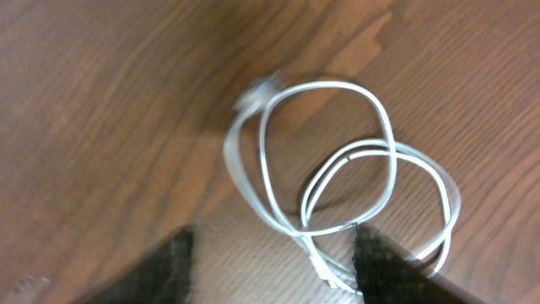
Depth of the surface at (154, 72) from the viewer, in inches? 7.7 in from the camera.
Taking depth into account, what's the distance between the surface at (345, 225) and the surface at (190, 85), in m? roughly 0.144 m
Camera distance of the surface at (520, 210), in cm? 17.7 cm from the camera.
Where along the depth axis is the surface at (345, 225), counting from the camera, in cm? 18.3 cm, roughly.
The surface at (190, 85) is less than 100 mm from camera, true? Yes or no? no
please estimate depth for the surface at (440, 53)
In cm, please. 18.2 cm, roughly.
